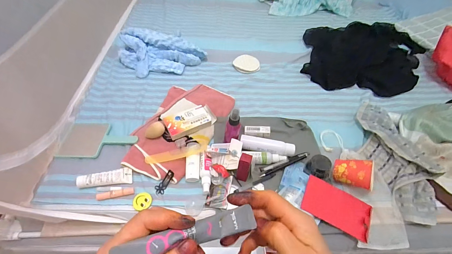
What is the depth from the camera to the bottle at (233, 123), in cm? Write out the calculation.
Edge pixels: (233, 108), (230, 142)
Real size across the view ≈ 8.8 cm
Size in pixels = sqrt((233 - 230)^2 + (142 - 108)^2) = 34 px
Focal length ≈ 230 px
Depth = focal length * real size / size in pixels = 230 * 8.8 / 34 = 59.5 cm
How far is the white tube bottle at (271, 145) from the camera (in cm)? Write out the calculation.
Edge pixels: (240, 140), (295, 150)
Real size across the view ≈ 15.3 cm
Size in pixels = sqrt((295 - 240)^2 + (150 - 140)^2) = 56 px
Depth = focal length * real size / size in pixels = 230 * 15.3 / 56 = 62.8 cm
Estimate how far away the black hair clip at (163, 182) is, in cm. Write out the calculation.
Edge pixels: (171, 170), (156, 194)
Real size across the view ≈ 6.9 cm
Size in pixels = sqrt((171 - 156)^2 + (194 - 170)^2) = 28 px
Depth = focal length * real size / size in pixels = 230 * 6.9 / 28 = 56.7 cm
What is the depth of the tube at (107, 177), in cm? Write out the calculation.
Edge pixels: (75, 180), (132, 174)
Real size across the view ≈ 13.9 cm
Size in pixels = sqrt((132 - 75)^2 + (180 - 174)^2) = 57 px
Depth = focal length * real size / size in pixels = 230 * 13.9 / 57 = 56.1 cm
